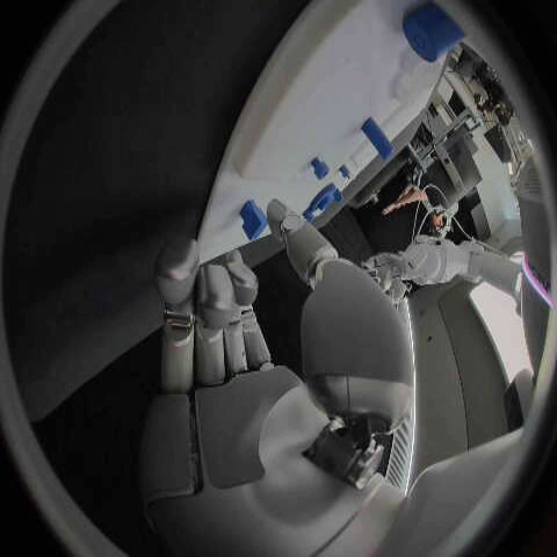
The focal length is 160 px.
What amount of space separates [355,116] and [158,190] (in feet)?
0.519

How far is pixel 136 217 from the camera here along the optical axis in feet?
0.236

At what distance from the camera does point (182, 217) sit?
0.105 m

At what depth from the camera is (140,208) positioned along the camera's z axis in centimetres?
7.0

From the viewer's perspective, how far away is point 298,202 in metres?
0.237

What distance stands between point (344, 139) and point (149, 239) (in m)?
0.192

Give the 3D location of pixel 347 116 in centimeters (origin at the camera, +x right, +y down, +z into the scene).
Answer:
(5.9, -10.4, 9.2)

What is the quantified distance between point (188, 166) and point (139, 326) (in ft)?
0.734

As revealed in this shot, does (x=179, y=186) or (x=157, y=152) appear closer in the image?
(x=157, y=152)

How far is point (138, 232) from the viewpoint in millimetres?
81

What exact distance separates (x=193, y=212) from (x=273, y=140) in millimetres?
75

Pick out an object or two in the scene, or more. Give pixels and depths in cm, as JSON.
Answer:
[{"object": "peg", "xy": [253, 218], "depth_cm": 13.7}]

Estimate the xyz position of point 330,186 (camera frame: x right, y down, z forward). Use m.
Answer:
(0.106, -0.139, 0.268)

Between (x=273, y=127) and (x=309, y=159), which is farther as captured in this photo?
(x=309, y=159)

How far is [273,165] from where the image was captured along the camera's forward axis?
0.097 m

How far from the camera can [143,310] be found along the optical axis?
0.162m

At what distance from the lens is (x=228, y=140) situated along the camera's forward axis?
8.0cm

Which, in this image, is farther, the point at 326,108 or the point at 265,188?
the point at 265,188
